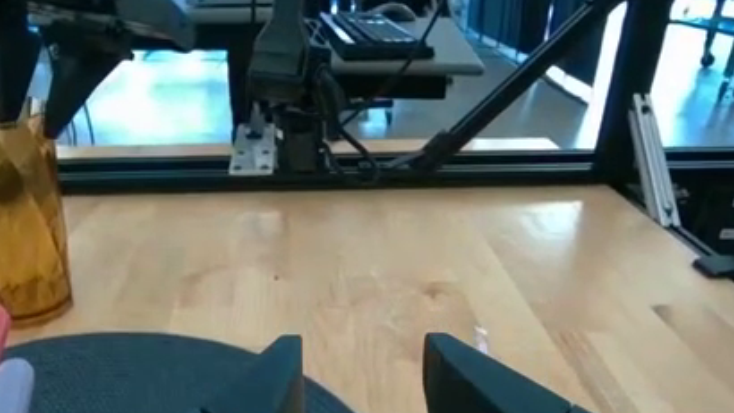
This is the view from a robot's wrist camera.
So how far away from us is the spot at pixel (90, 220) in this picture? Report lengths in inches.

Around 22.5 inches

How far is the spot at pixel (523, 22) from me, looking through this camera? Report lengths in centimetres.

Around 515.0 centimetres

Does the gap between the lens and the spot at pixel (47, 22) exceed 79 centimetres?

Nope

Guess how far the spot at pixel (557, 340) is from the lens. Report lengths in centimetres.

Around 42.9 centimetres

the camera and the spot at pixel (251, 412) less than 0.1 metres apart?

Yep

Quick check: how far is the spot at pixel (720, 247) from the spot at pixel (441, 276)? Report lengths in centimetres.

Around 45.3 centimetres

